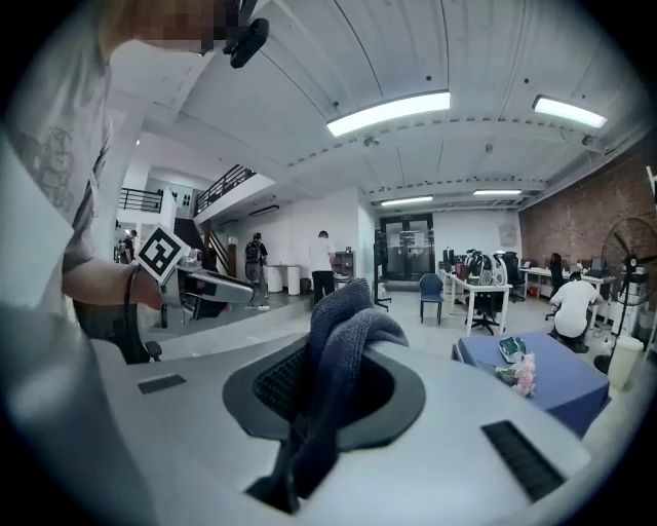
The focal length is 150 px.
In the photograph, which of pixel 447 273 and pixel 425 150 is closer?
pixel 425 150

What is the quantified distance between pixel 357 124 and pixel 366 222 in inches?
107.42

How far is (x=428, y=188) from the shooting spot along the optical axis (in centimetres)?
317.7

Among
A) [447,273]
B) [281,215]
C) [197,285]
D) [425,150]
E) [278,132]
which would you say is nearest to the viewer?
[197,285]

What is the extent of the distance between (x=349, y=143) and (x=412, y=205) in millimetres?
3140

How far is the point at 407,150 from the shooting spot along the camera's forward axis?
82.01 inches

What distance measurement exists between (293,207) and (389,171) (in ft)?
8.591

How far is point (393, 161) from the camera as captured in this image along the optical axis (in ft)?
7.996

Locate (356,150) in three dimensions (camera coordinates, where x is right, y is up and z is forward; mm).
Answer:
(393, 1589, 1968)

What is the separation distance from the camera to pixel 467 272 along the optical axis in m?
1.699

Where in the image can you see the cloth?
(335,353)

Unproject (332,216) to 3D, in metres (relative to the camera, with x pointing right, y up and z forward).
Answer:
(0.057, 1.023, 3.562)

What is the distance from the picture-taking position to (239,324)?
6.454ft

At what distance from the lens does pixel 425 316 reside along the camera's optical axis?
99.32 inches

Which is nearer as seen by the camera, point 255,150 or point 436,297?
point 255,150

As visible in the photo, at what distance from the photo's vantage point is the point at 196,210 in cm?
570.6

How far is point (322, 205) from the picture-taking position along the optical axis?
12.059 feet

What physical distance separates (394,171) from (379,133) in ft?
3.826
